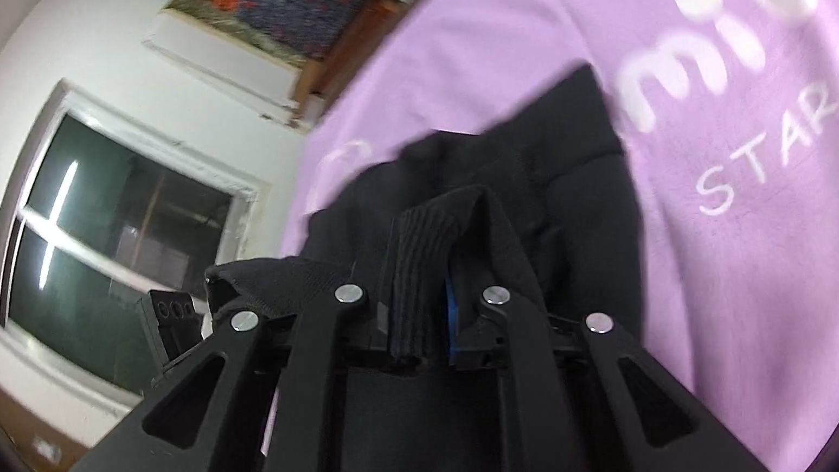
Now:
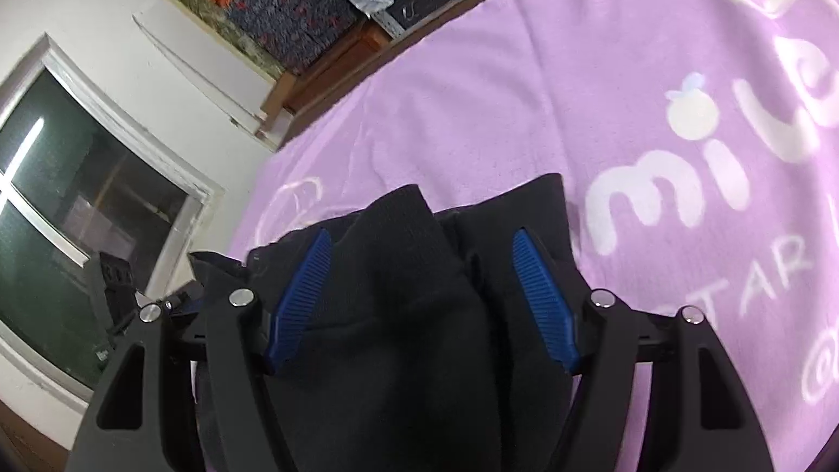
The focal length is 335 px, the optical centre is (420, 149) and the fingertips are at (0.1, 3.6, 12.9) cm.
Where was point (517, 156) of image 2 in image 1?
[547, 66]
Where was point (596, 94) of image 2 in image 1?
out of view
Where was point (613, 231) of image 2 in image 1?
[649, 109]
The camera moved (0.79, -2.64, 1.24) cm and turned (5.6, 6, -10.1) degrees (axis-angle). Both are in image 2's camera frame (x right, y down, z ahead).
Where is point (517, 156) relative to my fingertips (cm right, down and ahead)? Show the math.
Match in image 1: (547, 66)
Lens distortion: too large to triangulate
Estimated depth ≈ 21.3 cm
Right of the camera = (x - centre x) · depth / focal length = (517 - 420) · 21.3 / 335 = 6.2 cm
Down from the camera = (y - centre y) · depth / focal length = (156 - 149) · 21.3 / 335 = 0.4 cm
From the fingertips = (right, down, depth) - fingertips = (6.2, 0.4, 21.3) - (0.1, 3.6, 12.9) = (6.1, -3.2, 8.4) cm
Is that point where the fingertips would close? no
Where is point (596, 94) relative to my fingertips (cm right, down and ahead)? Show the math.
Match in image 1: out of view, so can't triangulate
Estimated depth ≈ 19.2 cm
Right of the camera ≈ 11.3 cm
Down from the camera ≈ -3.5 cm
From the fingertips = (right, down, depth) - fingertips = (11.3, -3.5, 19.2) - (0.1, 3.6, 12.9) = (11.2, -7.1, 6.3) cm
Is that point where the fingertips would close? no
